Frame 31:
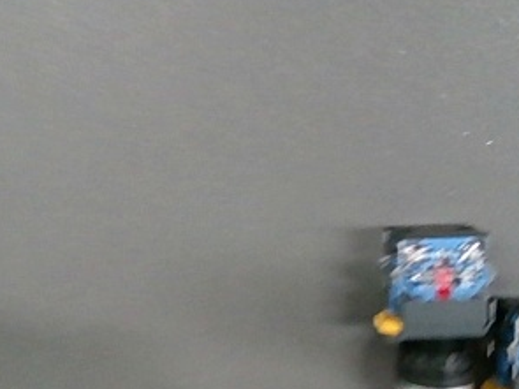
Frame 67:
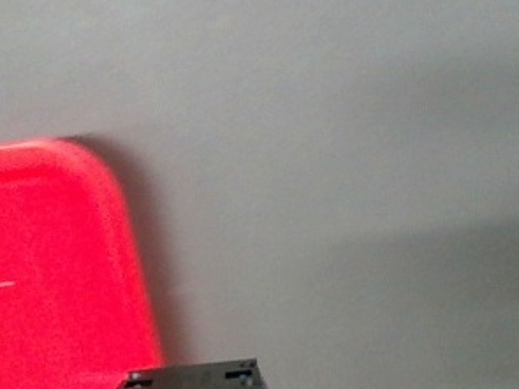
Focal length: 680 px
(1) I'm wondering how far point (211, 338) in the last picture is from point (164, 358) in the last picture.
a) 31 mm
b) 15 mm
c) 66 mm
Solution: a) 31 mm
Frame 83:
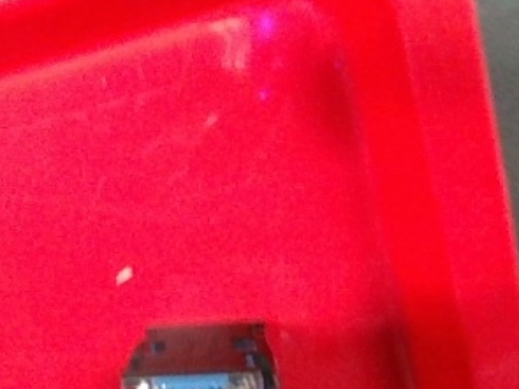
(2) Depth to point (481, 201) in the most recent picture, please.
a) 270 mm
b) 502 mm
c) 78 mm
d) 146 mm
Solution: d) 146 mm
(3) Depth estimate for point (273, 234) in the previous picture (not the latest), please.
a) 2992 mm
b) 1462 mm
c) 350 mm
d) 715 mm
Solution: c) 350 mm
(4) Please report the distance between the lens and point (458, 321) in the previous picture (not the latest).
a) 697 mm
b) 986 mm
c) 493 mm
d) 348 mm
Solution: d) 348 mm
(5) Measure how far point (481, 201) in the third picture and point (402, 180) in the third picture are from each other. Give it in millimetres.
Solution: 18 mm
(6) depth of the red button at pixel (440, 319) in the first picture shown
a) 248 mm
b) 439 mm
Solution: a) 248 mm
